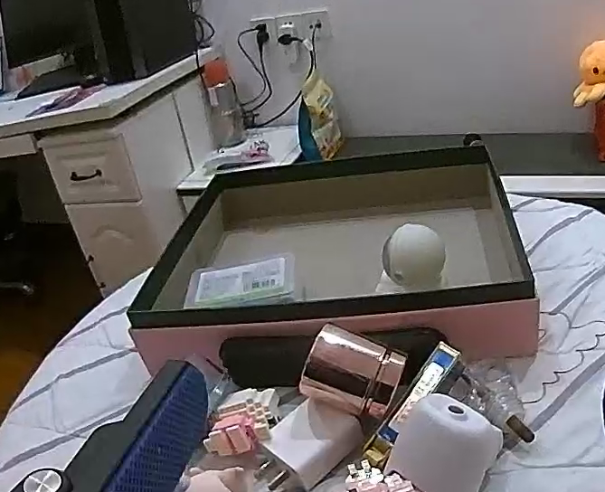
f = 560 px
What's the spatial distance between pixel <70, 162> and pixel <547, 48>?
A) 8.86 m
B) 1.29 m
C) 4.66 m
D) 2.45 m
B) 1.29 m
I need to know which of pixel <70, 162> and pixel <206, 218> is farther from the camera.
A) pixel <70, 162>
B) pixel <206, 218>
A) pixel <70, 162>
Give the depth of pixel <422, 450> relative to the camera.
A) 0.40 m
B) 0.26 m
B) 0.26 m
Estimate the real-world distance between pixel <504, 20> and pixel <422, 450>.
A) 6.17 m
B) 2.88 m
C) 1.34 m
C) 1.34 m
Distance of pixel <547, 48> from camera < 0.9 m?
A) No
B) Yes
A) No
